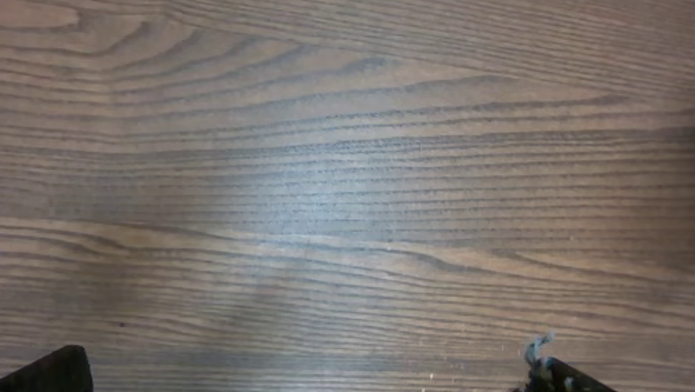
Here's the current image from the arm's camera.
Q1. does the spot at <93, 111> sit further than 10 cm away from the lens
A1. Yep.

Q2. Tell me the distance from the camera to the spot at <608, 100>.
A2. The spot at <608, 100> sits 34.0 cm from the camera.

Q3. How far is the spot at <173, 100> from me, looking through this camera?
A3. The estimated depth of the spot at <173, 100> from the camera is 26.3 cm.

